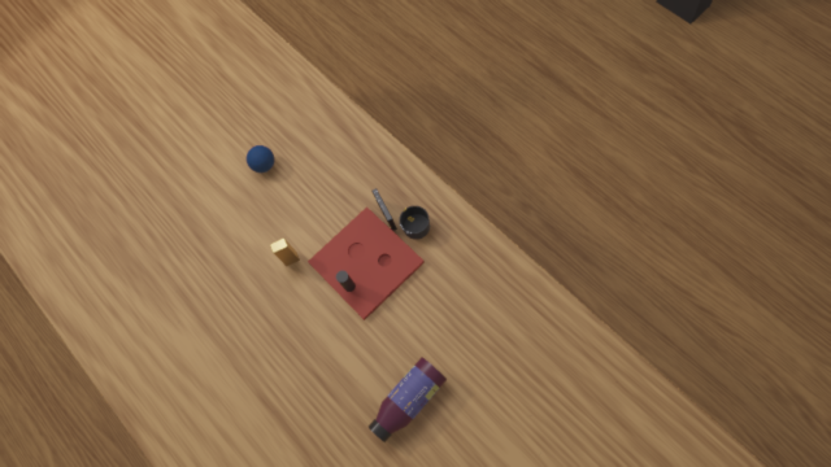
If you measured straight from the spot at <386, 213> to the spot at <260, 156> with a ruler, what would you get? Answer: 22 centimeters.
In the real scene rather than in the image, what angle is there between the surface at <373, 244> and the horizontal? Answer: 0 degrees.
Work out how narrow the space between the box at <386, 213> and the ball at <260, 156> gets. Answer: 17 centimeters.
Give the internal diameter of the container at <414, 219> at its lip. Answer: 4 centimeters.
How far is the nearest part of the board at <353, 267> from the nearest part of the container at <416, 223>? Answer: 1 centimeter.
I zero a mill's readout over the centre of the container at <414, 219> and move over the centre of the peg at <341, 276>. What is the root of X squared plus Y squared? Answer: 13 centimeters.
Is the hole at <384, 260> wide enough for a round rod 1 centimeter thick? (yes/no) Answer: Yes.
